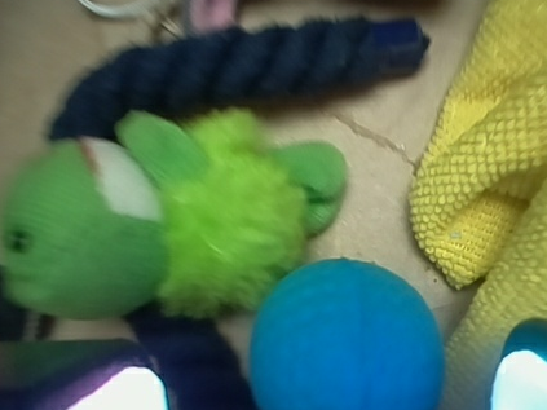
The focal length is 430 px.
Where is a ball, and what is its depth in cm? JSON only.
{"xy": [345, 351], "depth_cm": 7.1}
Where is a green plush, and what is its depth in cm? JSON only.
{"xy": [193, 215], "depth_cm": 8.7}
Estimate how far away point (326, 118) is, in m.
0.115
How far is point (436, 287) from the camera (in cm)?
10.7
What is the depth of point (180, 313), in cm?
9.6
